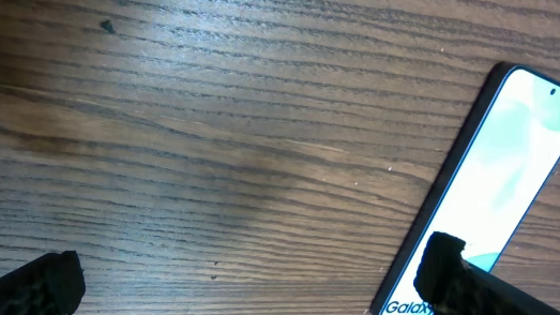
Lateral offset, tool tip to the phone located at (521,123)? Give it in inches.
5.7 in to the right
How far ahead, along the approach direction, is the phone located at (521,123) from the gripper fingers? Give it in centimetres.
9.3 cm
